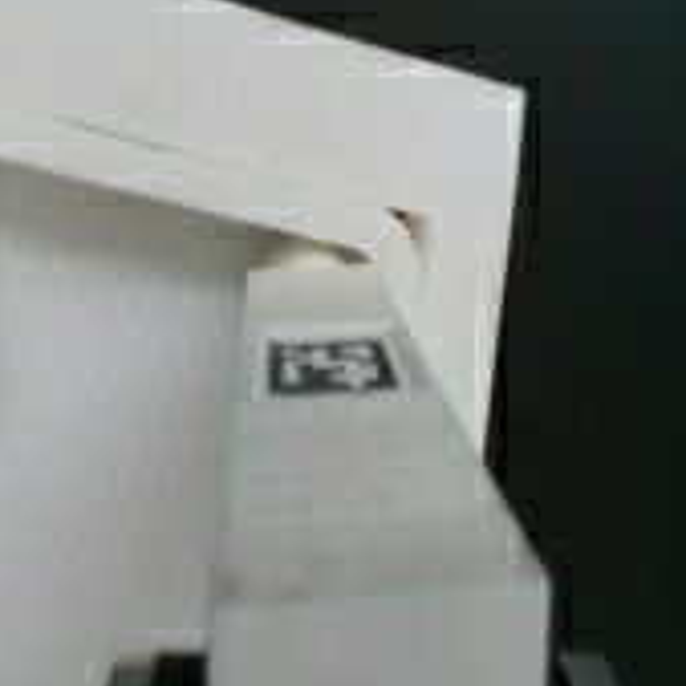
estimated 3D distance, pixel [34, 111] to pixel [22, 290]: 0.04m
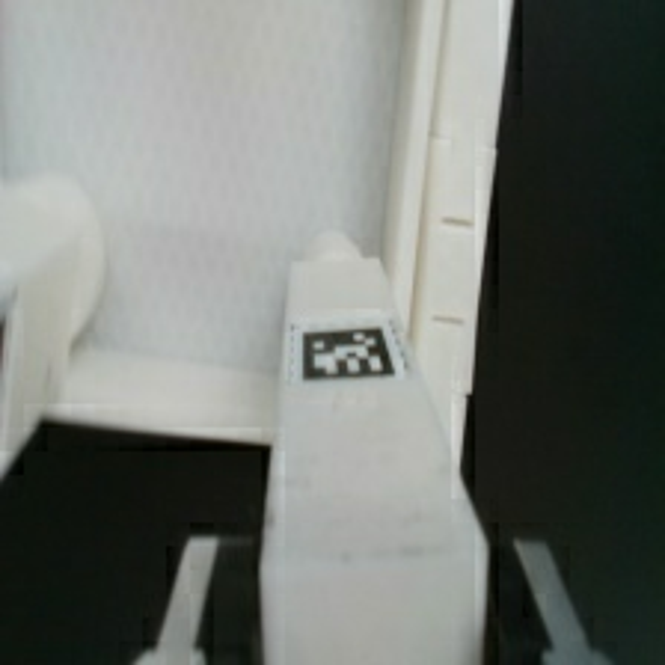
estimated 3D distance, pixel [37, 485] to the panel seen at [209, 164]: 0.10m
